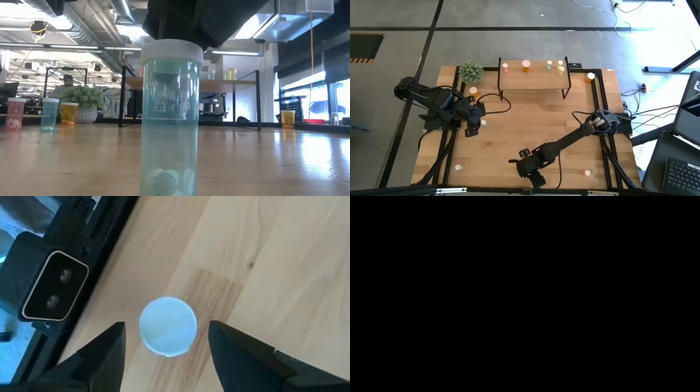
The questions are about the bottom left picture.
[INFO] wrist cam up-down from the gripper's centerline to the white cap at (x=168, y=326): 0.004 m up.
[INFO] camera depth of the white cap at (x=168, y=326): 0.106 m.
